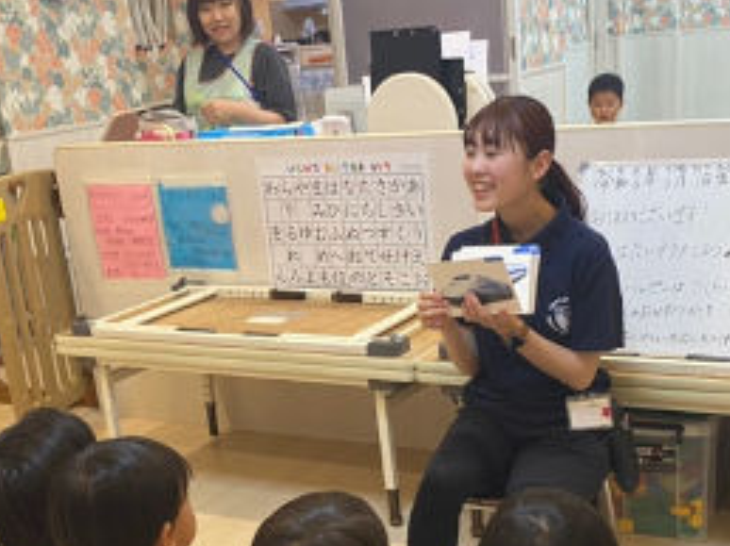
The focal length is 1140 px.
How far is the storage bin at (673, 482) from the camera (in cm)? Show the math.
Edges: (667, 413), (667, 538)
Physical size: about 32.2 cm
Size in the image = 538 - 413 = 125 px
Depth = focal length * physical size / size in the image = 1140 * 32.2 / 125 = 293.7 cm
